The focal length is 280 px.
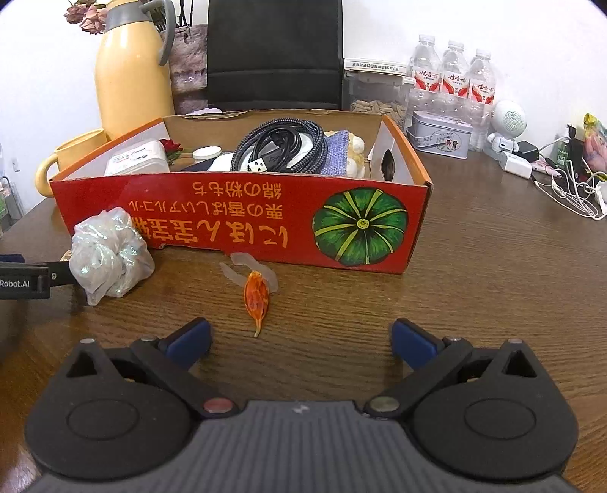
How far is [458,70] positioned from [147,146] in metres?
0.549

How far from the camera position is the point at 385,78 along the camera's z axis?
0.377 metres

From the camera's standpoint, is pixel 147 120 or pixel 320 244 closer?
pixel 320 244

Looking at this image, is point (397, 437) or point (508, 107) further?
point (508, 107)

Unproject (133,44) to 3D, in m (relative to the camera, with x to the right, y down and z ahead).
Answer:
(-0.265, -0.328, 0.292)

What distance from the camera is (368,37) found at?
1.432 ft

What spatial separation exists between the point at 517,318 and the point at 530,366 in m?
0.127

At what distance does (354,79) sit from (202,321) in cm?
44.1

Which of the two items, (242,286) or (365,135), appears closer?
(242,286)

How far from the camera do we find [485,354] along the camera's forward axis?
7.6 cm

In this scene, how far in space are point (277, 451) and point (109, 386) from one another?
0.143 ft

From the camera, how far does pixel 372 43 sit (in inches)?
17.43

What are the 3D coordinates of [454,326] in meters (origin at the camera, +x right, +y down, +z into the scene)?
(0.096, 0.046, 0.156)

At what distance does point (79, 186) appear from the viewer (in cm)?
17.9

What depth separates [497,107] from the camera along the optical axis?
416mm

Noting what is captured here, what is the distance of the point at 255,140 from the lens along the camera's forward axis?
0.252 meters

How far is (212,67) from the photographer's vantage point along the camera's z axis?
0.436 meters

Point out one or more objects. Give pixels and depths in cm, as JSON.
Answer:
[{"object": "brown wooden table", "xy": [493, 272], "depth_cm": 19.4}, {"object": "shiny crumpled plastic bag", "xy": [108, 257], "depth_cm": 15.0}, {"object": "red cardboard box", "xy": [243, 212], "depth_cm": 17.6}]
